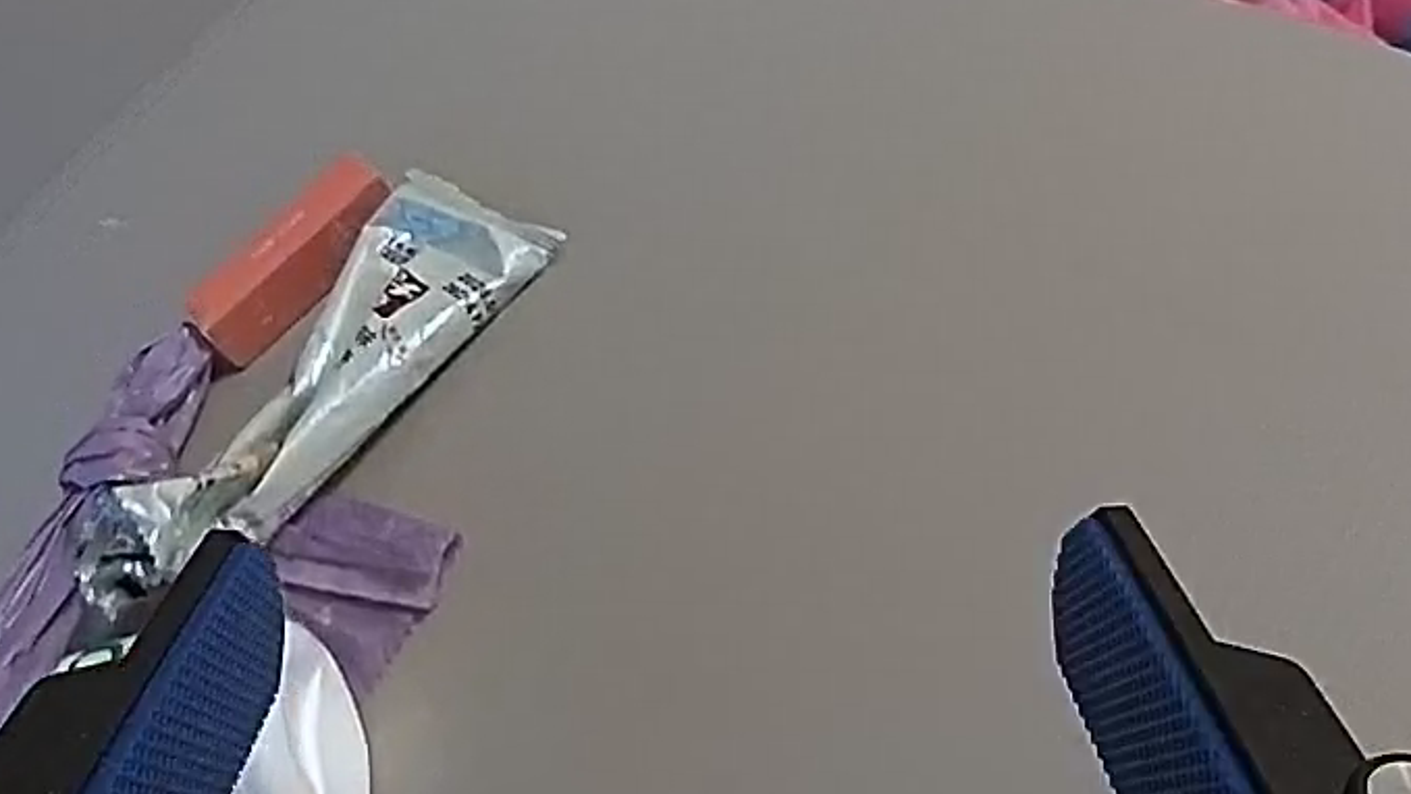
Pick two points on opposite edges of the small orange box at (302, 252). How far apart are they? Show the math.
True size ≈ 6.6 cm
Endpoints: (209, 340), (383, 177)
Size in the image = √((383 - 209)² + (340 - 177)²) = 238 px
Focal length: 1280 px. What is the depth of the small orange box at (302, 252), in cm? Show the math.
Depth = focal length × true size / size in the image = 1280 × 6.6 / 238 = 35.5 cm
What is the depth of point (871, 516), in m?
0.24
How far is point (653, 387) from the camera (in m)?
0.28
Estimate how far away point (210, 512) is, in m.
0.27
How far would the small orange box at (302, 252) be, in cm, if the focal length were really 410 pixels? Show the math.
Depth = focal length × true size / size in the image = 410 × 6.6 / 238 = 11.4 cm
